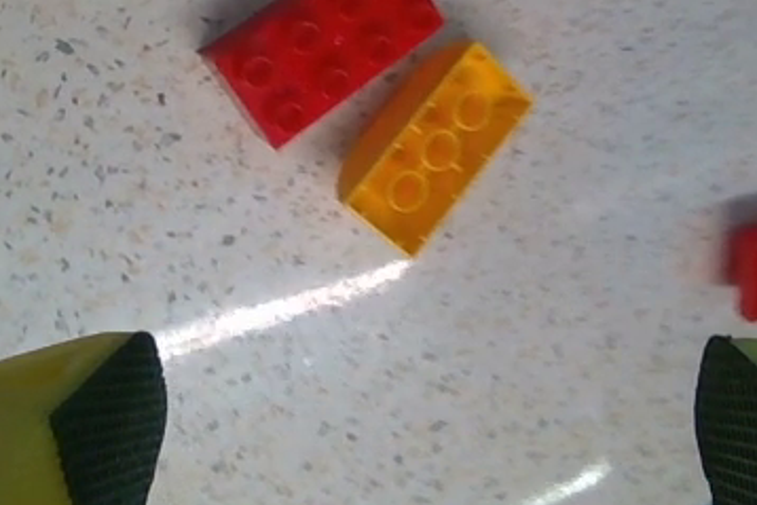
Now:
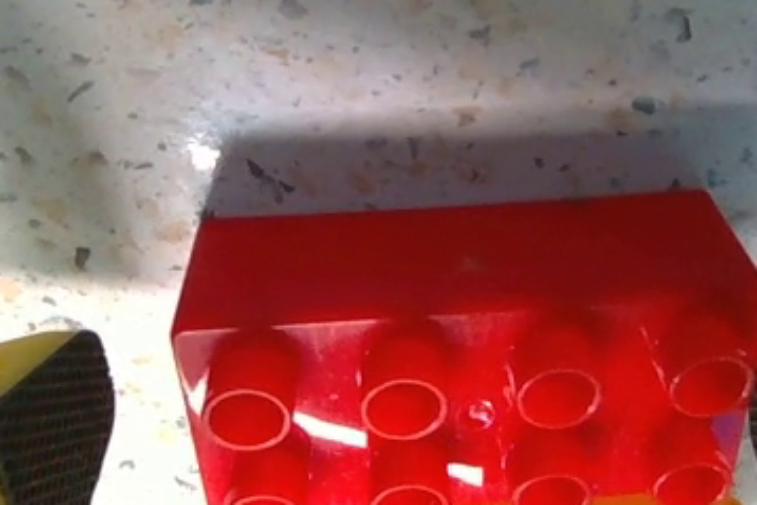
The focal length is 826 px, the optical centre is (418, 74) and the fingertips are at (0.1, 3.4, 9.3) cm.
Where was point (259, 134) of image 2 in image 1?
[199, 2]
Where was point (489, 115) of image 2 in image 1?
out of view
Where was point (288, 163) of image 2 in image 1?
[216, 10]
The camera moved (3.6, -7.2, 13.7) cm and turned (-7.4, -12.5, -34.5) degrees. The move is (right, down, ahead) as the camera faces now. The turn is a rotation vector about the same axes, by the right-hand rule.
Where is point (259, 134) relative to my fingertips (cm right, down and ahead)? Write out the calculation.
Same point in image 1: (199, 2)
Lens distortion: small
With the camera's turn undone = (199, 2) rotated by (7.4, 12.5, 34.5) degrees = (481, -158)
Disparity in y = -158 - 134 = -292 px
Pixels from centre = -158 - 74 = -232 px
Depth = (focal length * move down - pixels from centre * move ahead) / disparity = (826 * (-7.2) - (-232) * 13.7) / (-292) = (-5947.2 - (-3178.4)) / (-292) = -2768.8 / (-292) = 9.5 cm
Right of the camera = (x - centre x) * depth / focal length = (259 - 418) * 9.5 / 826 = -1.8 cm
Down from the camera = (y - centre y) * depth / focal length = (134 - 74) * 9.5 / 826 = 0.7 cm
From the fingertips = (right, down, depth) - fingertips = (-1.8, 0.7, 9.5) - (0.1, 3.4, 9.3) = (-1.9, -2.7, 0.2) cm
Between the fingers? no
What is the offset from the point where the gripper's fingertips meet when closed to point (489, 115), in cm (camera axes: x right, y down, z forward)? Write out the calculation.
Same point in image 1: out of view, so can't triangulate
Estimated depth ~ 9.6 cm
Right of the camera = (x - centre x) * depth / focal length = (489 - 418) * 9.6 / 826 = 0.8 cm
Down from the camera = (y - centre y) * depth / focal length = (115 - 74) * 9.6 / 826 = 0.5 cm
From the fingertips = (right, down, depth) - fingertips = (0.8, 0.5, 9.6) - (0.1, 3.4, 9.3) = (0.7, -2.9, 0.3) cm
Between the fingers? no
